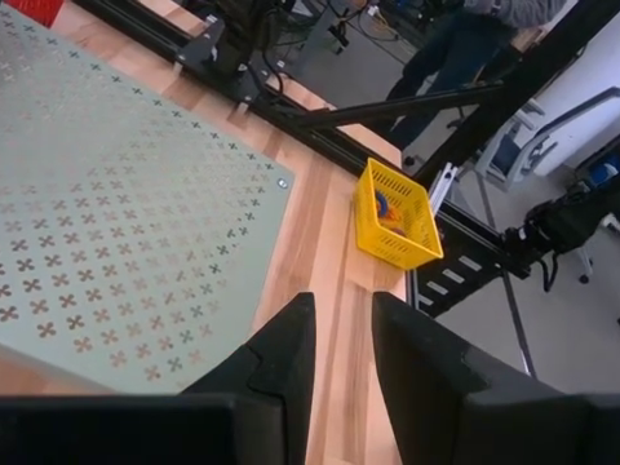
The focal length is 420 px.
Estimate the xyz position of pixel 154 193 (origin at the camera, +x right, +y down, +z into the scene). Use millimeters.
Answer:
(-96, -24, 257)

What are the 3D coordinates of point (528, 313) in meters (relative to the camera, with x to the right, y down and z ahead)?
(1.383, 0.510, 2.627)

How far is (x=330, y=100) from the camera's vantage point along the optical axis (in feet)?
9.50

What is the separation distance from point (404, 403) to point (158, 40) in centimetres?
66.1

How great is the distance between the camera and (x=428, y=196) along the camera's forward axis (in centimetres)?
65.4

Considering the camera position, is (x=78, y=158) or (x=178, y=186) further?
(x=178, y=186)

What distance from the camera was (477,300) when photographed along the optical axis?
2.39 meters

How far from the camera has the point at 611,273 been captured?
3.95m

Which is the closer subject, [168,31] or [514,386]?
[514,386]

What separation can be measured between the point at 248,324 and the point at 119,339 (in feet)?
0.23

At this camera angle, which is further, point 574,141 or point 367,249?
point 574,141

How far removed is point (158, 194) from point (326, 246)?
1.008 ft

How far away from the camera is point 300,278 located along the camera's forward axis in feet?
1.57

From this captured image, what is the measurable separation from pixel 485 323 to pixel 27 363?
2408 millimetres

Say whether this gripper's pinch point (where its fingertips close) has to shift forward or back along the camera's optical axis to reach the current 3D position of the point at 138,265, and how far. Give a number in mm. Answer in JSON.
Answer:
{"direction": "forward", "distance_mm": 110}

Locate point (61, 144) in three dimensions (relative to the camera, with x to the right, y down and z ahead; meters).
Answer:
(-0.146, -0.052, 0.243)

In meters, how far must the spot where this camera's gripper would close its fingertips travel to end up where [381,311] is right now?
0.02

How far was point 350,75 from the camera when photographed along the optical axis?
3410 mm

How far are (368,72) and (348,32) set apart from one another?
508 millimetres

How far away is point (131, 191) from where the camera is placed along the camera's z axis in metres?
0.25

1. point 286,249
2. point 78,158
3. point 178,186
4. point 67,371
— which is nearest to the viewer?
point 67,371

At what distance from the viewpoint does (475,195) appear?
10.634ft

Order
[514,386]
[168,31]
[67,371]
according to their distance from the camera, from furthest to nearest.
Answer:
[168,31]
[67,371]
[514,386]

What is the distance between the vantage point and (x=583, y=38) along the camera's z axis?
0.52 metres

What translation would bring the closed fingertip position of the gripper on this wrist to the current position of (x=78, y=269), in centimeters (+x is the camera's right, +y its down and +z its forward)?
(-12.2, -0.2, 9.2)

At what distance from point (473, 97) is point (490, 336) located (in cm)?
194.4

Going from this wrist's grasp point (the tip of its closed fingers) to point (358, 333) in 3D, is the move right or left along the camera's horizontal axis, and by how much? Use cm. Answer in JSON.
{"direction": "right", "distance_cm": 4.5}
